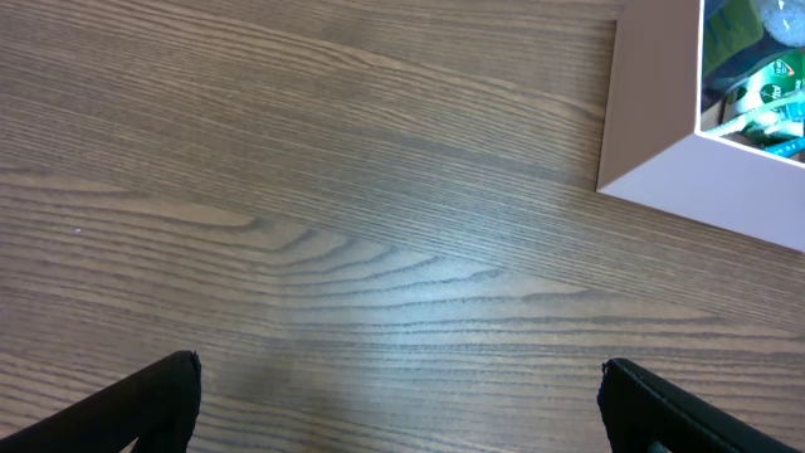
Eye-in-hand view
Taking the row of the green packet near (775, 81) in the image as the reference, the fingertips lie below it.
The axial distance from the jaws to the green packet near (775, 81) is 11.8 in.
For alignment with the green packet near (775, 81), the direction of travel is right.
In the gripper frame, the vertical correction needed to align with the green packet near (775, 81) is 1.3 in up.
